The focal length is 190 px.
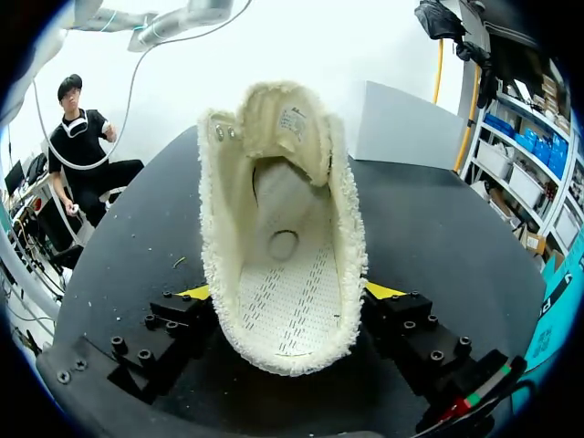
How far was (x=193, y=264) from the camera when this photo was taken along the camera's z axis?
0.130 metres

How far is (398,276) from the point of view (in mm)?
131

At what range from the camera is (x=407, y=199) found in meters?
0.223

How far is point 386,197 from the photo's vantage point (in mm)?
222

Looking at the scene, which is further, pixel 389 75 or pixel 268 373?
pixel 389 75

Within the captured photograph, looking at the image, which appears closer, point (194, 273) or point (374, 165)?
point (194, 273)

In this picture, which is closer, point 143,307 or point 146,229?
point 143,307

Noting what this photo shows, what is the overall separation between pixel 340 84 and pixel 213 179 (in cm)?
142.6

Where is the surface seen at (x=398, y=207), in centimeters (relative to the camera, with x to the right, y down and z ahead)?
(12.5, -1.1, 20.6)

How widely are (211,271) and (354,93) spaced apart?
0.327 meters

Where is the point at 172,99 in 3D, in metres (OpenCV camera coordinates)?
(-0.856, -0.824, 0.968)

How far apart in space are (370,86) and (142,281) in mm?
364

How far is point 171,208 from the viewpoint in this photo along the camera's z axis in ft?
0.593

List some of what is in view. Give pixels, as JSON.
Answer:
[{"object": "shoe", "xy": [282, 237]}]

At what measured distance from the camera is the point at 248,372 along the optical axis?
0.079 metres

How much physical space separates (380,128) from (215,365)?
0.363 meters

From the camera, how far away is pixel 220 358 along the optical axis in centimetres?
8.3

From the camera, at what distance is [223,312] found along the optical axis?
6.5 centimetres
